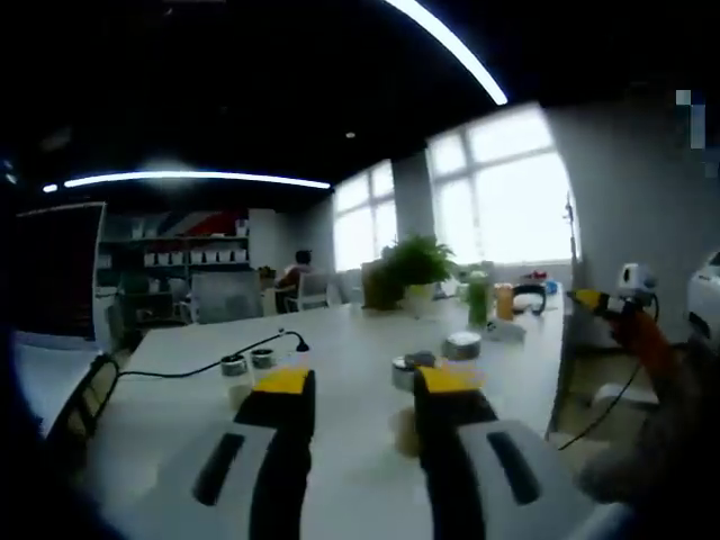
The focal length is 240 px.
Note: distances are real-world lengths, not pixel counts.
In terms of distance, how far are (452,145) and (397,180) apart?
101.4 centimetres

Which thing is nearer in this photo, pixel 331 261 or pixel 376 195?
pixel 376 195

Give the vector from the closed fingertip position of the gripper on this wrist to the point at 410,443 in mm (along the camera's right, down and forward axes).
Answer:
(53, 151, 84)

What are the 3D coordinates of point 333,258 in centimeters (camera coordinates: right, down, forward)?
(-65.8, -17.8, 472.6)

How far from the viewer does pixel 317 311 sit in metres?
1.25

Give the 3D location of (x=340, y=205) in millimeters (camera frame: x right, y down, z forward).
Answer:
(-508, -1215, 4505)

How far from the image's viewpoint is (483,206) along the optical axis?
238.7 cm

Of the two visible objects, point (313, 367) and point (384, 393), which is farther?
point (313, 367)

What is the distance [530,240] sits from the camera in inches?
78.07

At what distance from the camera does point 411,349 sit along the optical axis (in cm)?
58.4

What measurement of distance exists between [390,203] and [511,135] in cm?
205.9

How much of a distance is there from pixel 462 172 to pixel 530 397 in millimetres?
2807

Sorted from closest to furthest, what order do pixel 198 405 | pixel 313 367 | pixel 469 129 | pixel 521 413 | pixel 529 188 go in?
pixel 521 413, pixel 198 405, pixel 313 367, pixel 529 188, pixel 469 129

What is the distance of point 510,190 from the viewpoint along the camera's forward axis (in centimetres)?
210.3

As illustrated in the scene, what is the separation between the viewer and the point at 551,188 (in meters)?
1.72

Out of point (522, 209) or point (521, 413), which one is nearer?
point (521, 413)

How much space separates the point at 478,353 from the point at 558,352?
1.091ft

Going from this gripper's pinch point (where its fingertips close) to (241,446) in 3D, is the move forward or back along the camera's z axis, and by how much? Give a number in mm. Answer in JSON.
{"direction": "back", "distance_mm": 77}

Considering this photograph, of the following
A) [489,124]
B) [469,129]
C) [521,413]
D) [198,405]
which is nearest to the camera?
[521,413]

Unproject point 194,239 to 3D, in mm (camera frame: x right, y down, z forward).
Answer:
(-3566, -578, 3896)

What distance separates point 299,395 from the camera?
0.08 m

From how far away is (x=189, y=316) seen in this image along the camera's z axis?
2.03 metres

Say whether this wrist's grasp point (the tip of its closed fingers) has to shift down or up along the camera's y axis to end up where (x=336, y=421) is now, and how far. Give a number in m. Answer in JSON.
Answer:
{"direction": "down", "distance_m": 0.178}

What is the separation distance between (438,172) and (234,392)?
3.12 metres

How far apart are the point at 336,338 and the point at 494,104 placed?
3008 millimetres

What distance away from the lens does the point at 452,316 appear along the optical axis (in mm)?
897

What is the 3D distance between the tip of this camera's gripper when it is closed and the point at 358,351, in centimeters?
50.7
